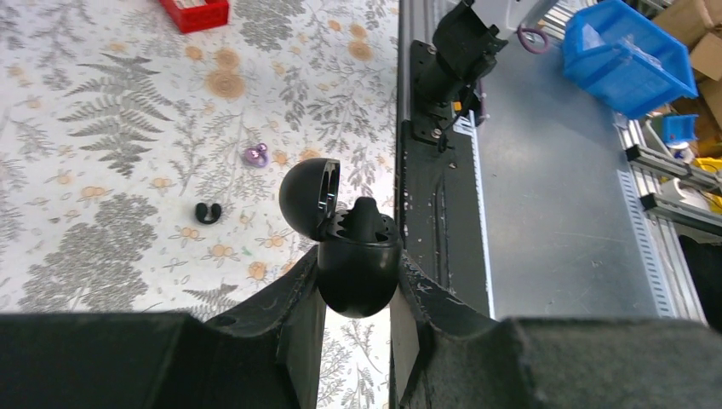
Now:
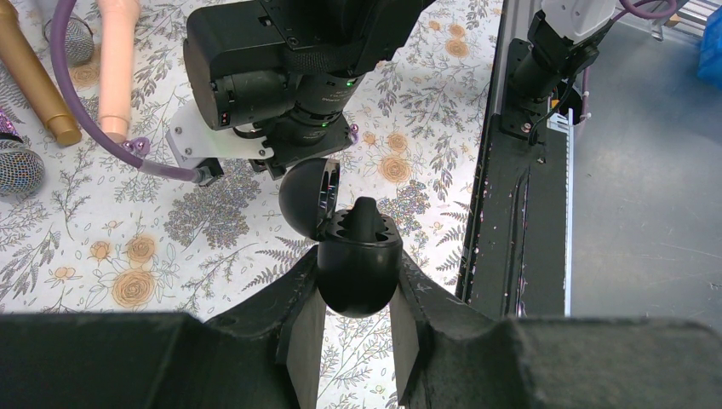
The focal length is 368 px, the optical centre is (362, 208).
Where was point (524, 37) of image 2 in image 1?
[423, 39]
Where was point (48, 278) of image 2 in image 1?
out of view
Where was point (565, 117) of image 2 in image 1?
[468, 119]
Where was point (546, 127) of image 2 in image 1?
[453, 131]
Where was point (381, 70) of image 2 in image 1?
[283, 77]
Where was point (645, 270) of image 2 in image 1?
[547, 259]
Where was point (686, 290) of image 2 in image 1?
[577, 271]
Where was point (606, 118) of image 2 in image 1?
[502, 118]
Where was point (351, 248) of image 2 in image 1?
on the gripper
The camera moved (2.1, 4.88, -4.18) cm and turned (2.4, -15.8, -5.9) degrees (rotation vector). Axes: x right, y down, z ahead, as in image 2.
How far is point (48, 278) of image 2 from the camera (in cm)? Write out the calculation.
Same point in image 1: out of view, so can't triangulate
Estimated depth ~ 36.3 cm
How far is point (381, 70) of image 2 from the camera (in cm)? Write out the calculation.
Same point in image 1: (283, 77)
Lens distortion: small
With the camera's turn undone = (283, 77) rotated by (-2.4, 15.8, 5.9) degrees = (399, 94)
Disparity in y = 94 - 70 = 24 px
Pixels from centre = 94 - 208 = -114 px
Depth = (focal length * move down - pixels from centre * move ahead) / disparity = (368 * 4.88 - (-114) * (-4.18)) / 24 = (1795.84 - 476.52) / 24 = 1319.32 / 24 = 55.0 cm
